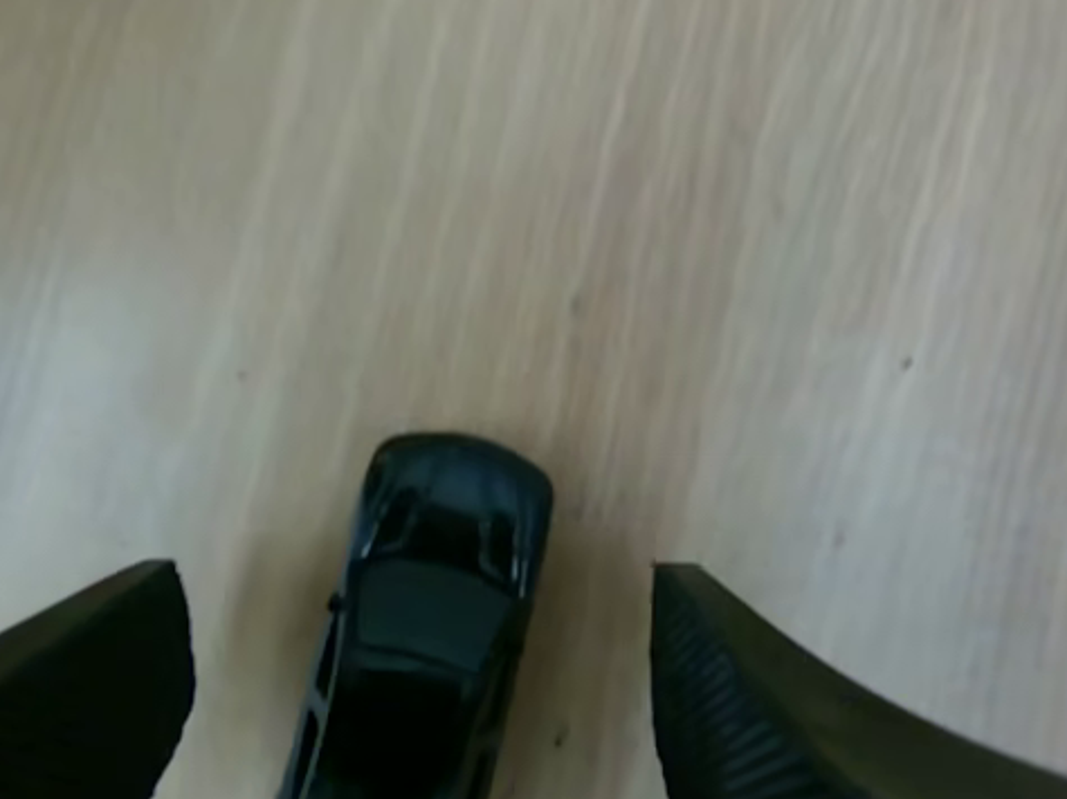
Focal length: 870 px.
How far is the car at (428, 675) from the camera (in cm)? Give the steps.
True span ~ 2.6 cm
Edge pixels: (321, 652), (510, 694)
Span in pixels = sqrt((510 - 321)**2 + (694 - 652)**2) = 194 px
Distance from the camera = focal length * true span / span in pixels = 870 * 2.6 / 194 = 11.7 cm
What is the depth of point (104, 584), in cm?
10.3
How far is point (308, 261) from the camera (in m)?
0.137
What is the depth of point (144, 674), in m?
0.105
